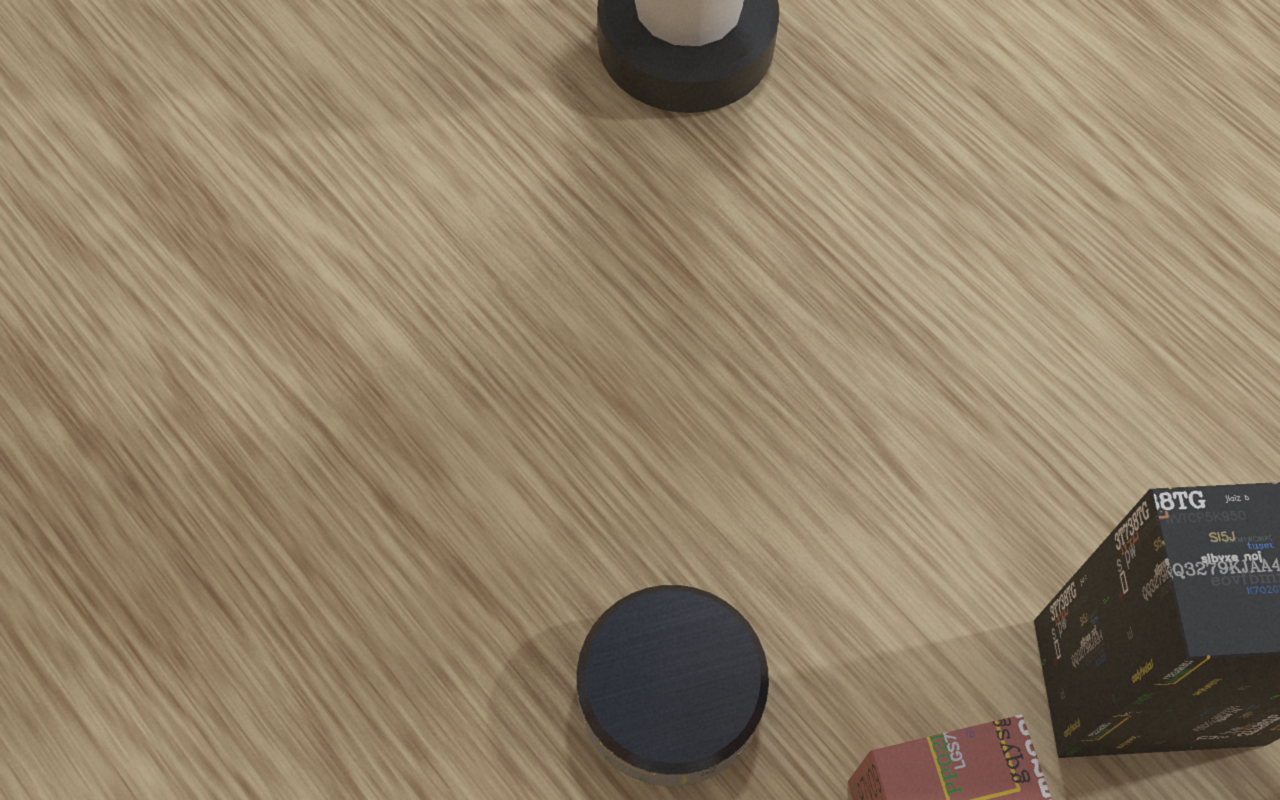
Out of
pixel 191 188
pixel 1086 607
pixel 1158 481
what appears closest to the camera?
pixel 1086 607

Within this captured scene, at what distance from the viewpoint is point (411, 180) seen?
0.800 metres

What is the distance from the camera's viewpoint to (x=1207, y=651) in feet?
1.715

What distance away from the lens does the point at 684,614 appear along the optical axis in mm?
664

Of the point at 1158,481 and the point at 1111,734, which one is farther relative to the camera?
the point at 1158,481

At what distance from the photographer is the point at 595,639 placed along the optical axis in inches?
25.91

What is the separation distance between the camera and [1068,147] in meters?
0.816

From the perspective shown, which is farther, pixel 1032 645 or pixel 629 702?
pixel 1032 645

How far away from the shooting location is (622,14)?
2.645ft

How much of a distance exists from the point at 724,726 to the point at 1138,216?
1.205 feet

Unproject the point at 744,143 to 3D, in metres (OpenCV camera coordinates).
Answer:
(0.057, -0.140, 0.814)

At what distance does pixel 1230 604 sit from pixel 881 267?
0.301m

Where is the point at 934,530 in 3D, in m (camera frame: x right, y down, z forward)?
(0.143, 0.063, 0.720)

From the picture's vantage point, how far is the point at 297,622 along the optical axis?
0.695 meters

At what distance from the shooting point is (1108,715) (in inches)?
23.81

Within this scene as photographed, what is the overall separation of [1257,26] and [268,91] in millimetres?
563

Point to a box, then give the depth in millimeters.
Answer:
(1171, 628), 535 millimeters

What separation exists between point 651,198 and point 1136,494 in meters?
0.291
